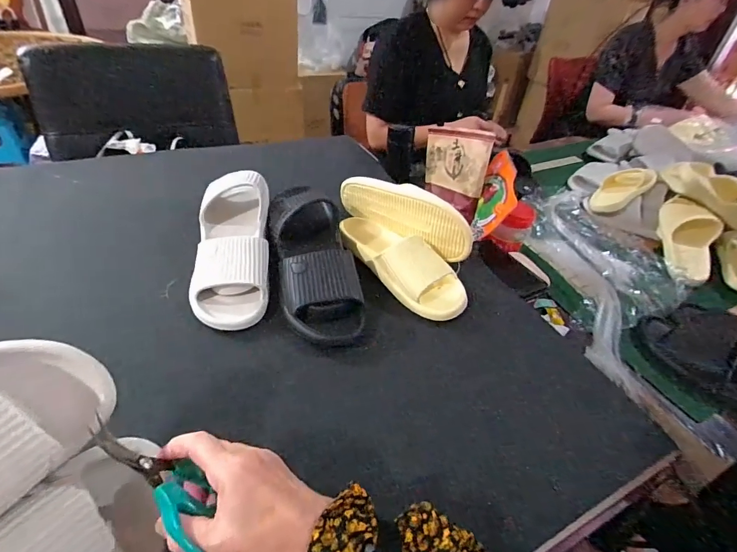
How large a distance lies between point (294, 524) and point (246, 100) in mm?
2404

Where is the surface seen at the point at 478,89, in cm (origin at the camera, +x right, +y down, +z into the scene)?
(38.8, -65.7, 136.9)

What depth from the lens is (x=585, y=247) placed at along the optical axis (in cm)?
97.5

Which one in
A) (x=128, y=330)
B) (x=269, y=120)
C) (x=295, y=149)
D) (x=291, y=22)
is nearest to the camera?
(x=128, y=330)

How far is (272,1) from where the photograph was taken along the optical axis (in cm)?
196.1

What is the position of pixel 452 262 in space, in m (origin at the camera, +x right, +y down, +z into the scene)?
(0.144, -0.023, 0.670)

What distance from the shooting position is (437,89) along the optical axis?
1.309m

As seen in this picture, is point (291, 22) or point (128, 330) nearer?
point (128, 330)

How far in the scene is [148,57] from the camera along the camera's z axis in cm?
116.2

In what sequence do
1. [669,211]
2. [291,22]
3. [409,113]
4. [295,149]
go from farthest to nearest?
[291,22] > [409,113] > [669,211] > [295,149]

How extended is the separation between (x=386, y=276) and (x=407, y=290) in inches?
1.94

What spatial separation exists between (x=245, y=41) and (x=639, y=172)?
1.983 m

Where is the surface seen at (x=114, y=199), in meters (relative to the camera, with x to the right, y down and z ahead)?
(-0.507, -0.153, 0.775)

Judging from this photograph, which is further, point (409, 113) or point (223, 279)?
point (409, 113)

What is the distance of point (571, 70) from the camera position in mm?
2246

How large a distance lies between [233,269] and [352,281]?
0.175 metres

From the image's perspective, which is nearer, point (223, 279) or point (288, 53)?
point (223, 279)

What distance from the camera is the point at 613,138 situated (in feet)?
5.424

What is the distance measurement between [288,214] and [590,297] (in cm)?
65.0

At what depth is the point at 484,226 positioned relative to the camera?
0.734 m

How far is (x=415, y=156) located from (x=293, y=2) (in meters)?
1.537

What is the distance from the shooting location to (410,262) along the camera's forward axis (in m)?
0.593

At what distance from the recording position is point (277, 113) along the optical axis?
7.451 feet
